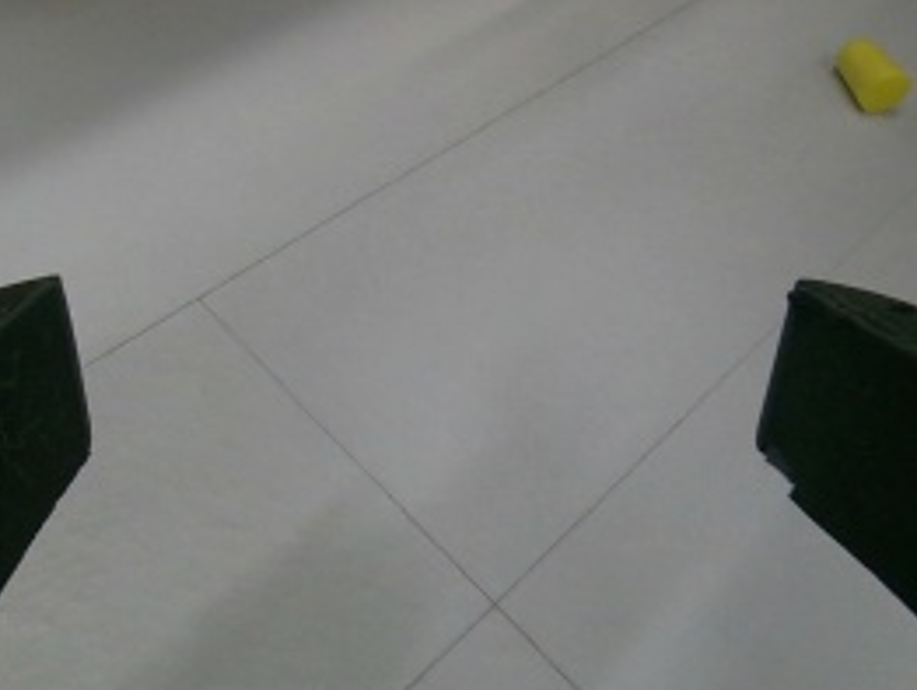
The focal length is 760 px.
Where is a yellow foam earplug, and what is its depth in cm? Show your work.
Location: (880, 82)
Edges: (842, 49), (897, 104)
Size in the image = sqrt((897 - 842)**2 + (104 - 49)**2) = 78 px
Actual size ~ 2.3 cm
Distance from the camera = focal length * actual size / size in the image = 760 * 2.3 / 78 = 22.4 cm
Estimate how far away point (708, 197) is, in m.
0.200
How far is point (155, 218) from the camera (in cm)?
18.6
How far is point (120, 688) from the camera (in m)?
0.127
